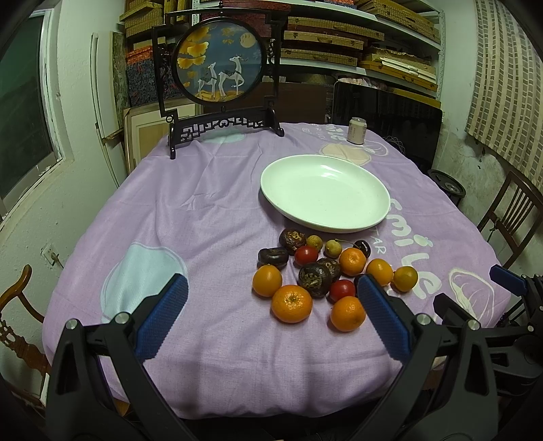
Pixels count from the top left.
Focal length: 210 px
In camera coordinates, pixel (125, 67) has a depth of 0.983 metres.
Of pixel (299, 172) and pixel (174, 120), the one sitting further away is pixel (174, 120).
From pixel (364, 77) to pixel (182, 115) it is 1.316 metres.
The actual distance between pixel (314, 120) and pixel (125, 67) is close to 1.526 metres.
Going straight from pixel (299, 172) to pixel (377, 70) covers 1.261 metres.
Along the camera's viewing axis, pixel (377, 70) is 1.042 metres out.
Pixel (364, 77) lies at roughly 1.159 metres from the camera.
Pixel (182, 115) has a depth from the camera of 1.191 metres.
